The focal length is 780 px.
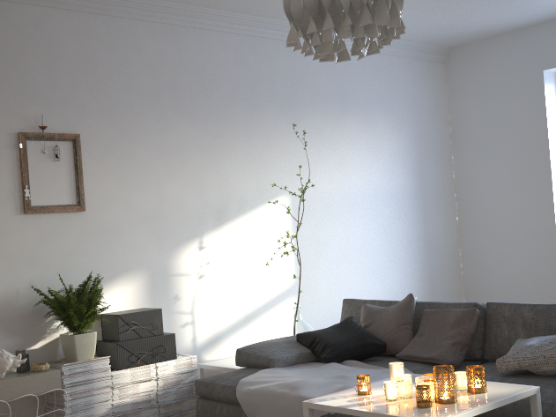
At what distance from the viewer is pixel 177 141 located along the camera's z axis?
17.0 ft

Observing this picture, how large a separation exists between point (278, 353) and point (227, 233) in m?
1.18

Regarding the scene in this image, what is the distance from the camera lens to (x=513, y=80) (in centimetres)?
689

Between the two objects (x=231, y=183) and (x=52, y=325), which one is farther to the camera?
(x=231, y=183)

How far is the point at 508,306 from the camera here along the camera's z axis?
446 cm

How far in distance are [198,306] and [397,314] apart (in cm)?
132

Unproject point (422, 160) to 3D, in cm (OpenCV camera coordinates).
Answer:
(127, -43, 703)

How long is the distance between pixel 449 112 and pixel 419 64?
1.84ft

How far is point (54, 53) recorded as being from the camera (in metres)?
4.60

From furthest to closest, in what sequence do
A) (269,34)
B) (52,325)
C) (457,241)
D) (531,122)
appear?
(457,241) → (531,122) → (269,34) → (52,325)

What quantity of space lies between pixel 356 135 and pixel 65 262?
2833 millimetres

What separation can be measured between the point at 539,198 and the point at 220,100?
2.97 m

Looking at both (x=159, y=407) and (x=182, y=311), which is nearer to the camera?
(x=159, y=407)

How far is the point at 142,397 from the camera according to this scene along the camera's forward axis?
454 cm

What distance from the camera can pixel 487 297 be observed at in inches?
281

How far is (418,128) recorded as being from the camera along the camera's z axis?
7027 millimetres

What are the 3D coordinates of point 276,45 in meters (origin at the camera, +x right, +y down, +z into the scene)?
(-0.02, -1.22, 5.89)

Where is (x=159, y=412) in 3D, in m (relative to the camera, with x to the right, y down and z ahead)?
(-0.71, 1.22, 4.61)

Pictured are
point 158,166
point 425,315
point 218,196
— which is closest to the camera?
point 425,315

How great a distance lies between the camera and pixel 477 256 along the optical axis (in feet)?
23.6

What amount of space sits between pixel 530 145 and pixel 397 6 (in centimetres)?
484

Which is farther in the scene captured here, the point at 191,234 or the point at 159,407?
the point at 191,234

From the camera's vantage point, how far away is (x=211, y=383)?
14.3 ft
